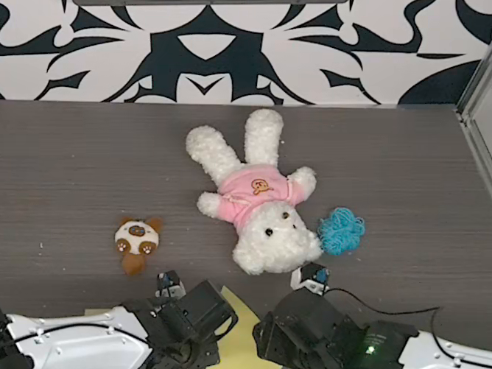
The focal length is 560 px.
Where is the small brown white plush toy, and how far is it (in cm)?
(135, 239), 98.3 cm
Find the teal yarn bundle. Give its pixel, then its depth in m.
(340, 232), 0.998 m
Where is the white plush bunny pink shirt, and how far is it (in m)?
(264, 205), 0.952 m
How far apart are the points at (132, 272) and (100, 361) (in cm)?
41.8
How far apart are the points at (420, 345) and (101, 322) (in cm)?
33.7
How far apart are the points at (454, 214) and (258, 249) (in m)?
0.42
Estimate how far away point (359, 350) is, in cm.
62.6
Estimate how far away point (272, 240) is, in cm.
92.1
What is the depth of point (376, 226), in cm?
104.4
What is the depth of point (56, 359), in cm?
50.0
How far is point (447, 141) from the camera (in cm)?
119.4
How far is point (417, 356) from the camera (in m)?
0.58
